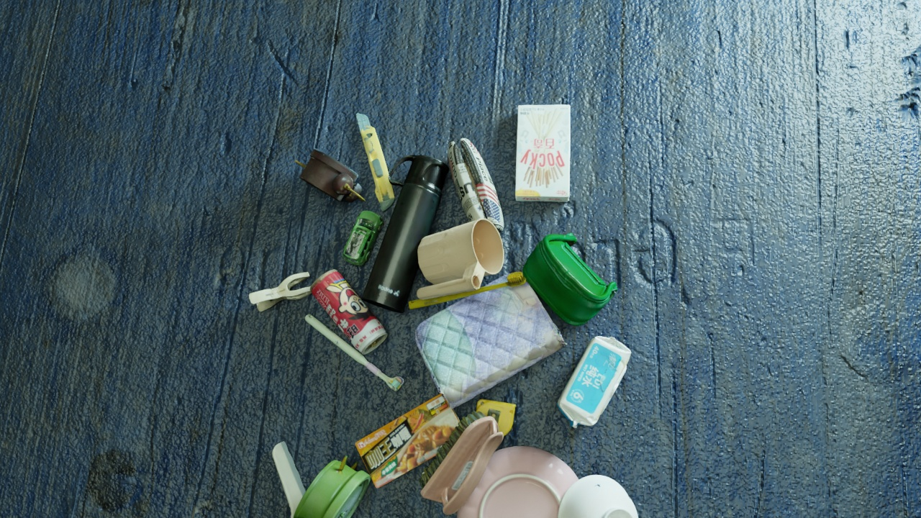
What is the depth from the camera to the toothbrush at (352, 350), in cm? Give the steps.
Edge pixels: (305, 319), (401, 386)
Physical span across the line of sight ≈ 18.2 cm
Span in the image = √((401 - 305)² + (386 - 319)²) = 117 px
Focal length ≈ 660 px
Distance from the camera = focal length × physical span / span in the image = 660 × 18.2 / 117 = 102.7 cm
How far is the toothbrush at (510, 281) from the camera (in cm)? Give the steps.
Edge pixels: (408, 308), (524, 276)
Physical span across the line of sight ≈ 17.7 cm
Span in the image = √((524 - 408)² + (308 - 276)²) = 120 px
Distance from the camera = focal length × physical span / span in the image = 660 × 17.7 / 120 = 97.3 cm
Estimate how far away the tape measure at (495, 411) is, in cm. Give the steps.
Edge pixels: (475, 409), (514, 415)
Physical span across the line of sight ≈ 5.8 cm
Span in the image = √((514 - 475)² + (415 - 409)²) = 39 px
Distance from the camera = focal length × physical span / span in the image = 660 × 5.8 / 39 = 98.2 cm
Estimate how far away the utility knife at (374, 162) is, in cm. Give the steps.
Edge pixels: (363, 114), (387, 208)
Physical span across the line of sight ≈ 16.2 cm
Span in the image = √((387 - 363)² + (208 - 114)²) = 97 px
Distance from the camera = focal length × physical span / span in the image = 660 × 16.2 / 97 = 110.2 cm
